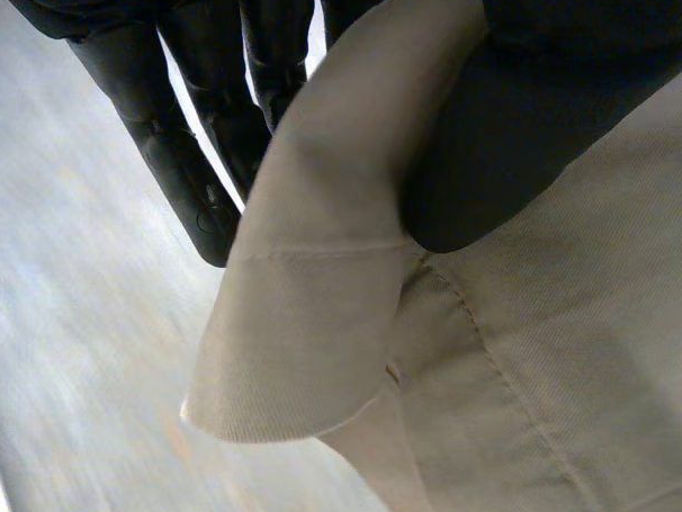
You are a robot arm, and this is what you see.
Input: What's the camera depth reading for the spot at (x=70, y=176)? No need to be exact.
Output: It's about 814 millimetres away.
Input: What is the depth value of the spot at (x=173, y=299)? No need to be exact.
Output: Its depth is about 714 millimetres.
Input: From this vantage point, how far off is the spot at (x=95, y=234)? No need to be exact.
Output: I'd estimate 764 millimetres.
